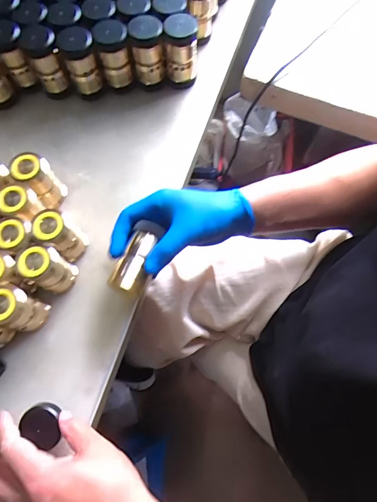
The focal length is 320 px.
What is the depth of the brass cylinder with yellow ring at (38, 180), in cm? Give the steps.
Edge pixels: (14, 156), (64, 199)
True size ≈ 8.1 cm
Size in pixels = √((64 - 14)² + (199 - 156)²) = 66 px
Depth = focal length · true size / size in pixels = 320 · 8.1 / 66 = 39.3 cm
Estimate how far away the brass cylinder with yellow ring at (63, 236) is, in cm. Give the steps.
Edge pixels: (34, 217), (85, 250)
True size ≈ 7.2 cm
Size in pixels = √((85 - 34)² + (250 - 217)²) = 61 px
Depth = focal length · true size / size in pixels = 320 · 7.2 / 61 = 37.8 cm
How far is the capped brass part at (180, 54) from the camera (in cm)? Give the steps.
Edge pixels: (180, 13), (180, 87)
True size ≈ 9.9 cm
Size in pixels = 87 - 13 = 74 px
Depth = focal length · true size / size in pixels = 320 · 9.9 / 74 = 42.8 cm
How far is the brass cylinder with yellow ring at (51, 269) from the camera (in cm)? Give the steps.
Edge pixels: (20, 253), (74, 283)
True size ≈ 7.0 cm
Size in pixels = √((74 - 20)² + (283 - 253)²) = 62 px
Depth = focal length · true size / size in pixels = 320 · 7.0 / 62 = 36.1 cm
